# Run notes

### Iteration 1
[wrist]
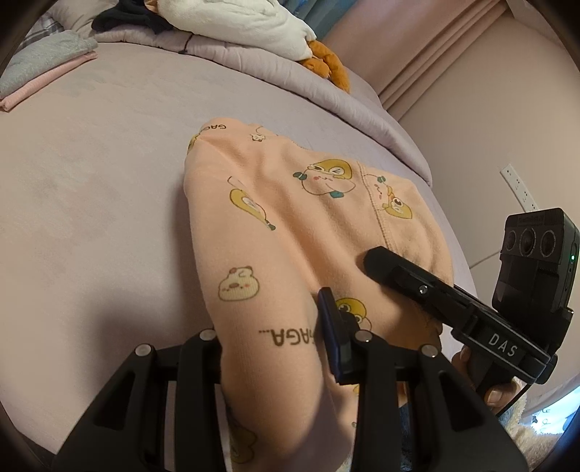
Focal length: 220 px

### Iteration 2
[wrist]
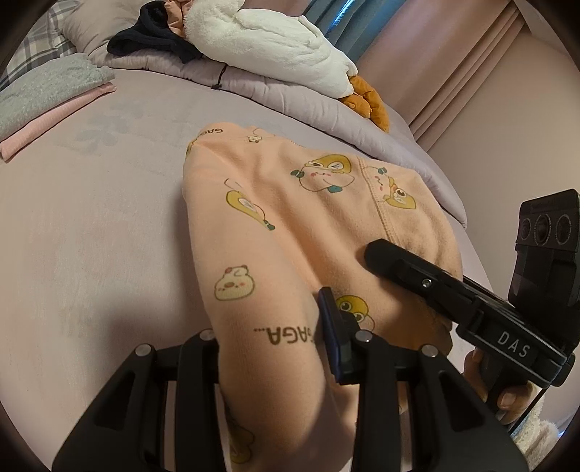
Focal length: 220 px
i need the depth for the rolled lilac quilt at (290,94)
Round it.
~18 inches.
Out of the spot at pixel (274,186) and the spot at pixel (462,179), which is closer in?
The spot at pixel (274,186).
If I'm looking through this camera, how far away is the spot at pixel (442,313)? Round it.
~3 inches.
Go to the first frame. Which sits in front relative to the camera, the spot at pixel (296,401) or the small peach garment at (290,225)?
The spot at pixel (296,401).
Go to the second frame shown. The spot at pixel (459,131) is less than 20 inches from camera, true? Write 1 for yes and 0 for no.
0
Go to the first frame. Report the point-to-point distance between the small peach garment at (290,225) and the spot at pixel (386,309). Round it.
~3 inches.
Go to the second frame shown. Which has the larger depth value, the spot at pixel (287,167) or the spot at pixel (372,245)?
The spot at pixel (287,167).
